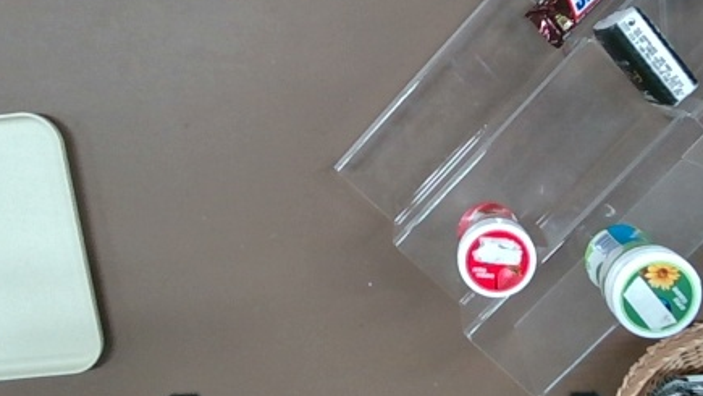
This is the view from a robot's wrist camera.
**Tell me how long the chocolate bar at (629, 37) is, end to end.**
3.0in.

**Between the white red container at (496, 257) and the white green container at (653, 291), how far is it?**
4.3in.

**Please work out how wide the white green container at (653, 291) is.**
2.0in.

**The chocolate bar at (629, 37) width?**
1.4in.

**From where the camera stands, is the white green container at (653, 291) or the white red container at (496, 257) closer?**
The white green container.

